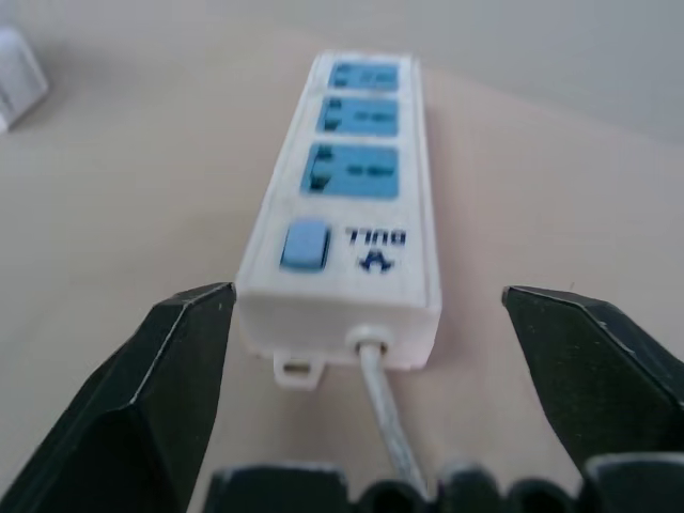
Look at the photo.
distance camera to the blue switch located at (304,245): 13 centimetres
